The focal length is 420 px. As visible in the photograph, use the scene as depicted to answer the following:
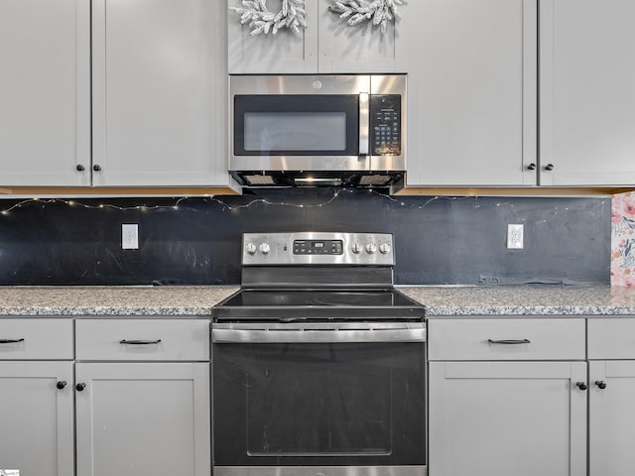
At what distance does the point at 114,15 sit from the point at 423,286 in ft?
5.94

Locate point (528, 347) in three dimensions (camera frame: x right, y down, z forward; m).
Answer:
(0.74, 0.38, 1.46)

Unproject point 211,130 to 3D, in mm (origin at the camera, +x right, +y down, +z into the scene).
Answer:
(-438, -446, 1735)

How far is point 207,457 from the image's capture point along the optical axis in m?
1.46

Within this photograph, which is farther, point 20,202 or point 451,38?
point 20,202

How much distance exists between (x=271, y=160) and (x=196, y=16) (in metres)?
0.67

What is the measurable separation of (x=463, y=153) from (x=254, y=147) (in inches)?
33.9

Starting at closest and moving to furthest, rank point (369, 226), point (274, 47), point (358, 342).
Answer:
point (358, 342)
point (274, 47)
point (369, 226)

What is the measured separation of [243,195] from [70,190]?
30.1 inches

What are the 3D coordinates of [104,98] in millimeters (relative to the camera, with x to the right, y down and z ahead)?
(-879, -576, 1730)

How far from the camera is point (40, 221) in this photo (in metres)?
2.08

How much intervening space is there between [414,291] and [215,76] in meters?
1.26

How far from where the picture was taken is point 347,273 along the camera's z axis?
1942 mm

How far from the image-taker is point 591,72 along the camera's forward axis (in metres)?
1.72

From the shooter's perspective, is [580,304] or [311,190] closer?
[580,304]

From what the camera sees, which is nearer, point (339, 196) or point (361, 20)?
point (361, 20)

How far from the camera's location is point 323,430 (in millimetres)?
1445

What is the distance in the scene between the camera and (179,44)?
172cm

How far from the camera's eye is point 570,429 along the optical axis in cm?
147

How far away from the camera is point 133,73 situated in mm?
1724

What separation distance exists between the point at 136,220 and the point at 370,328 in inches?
51.7

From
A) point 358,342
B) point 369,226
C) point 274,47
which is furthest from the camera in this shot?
point 369,226

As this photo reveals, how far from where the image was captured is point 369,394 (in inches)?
57.0
